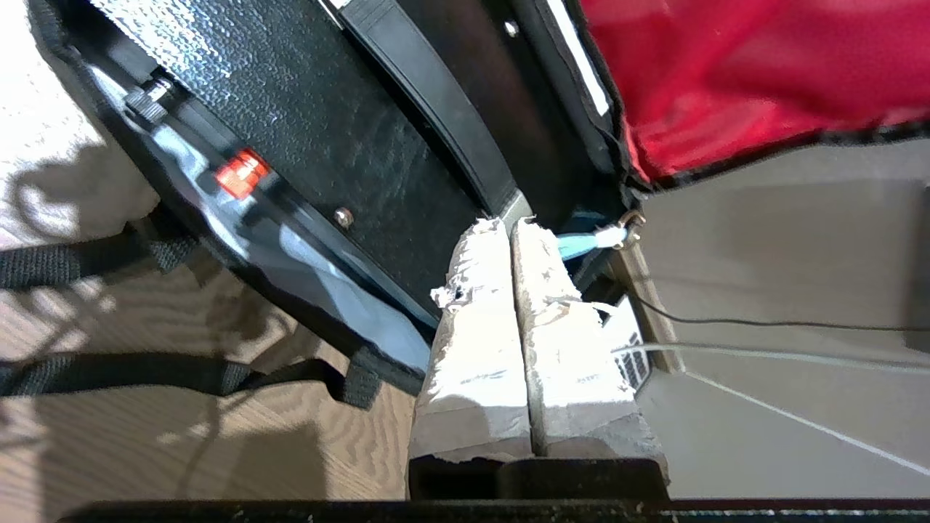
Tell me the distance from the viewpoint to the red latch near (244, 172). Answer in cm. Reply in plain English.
Depth: 22.9 centimetres.

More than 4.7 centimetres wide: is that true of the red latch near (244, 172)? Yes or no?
no

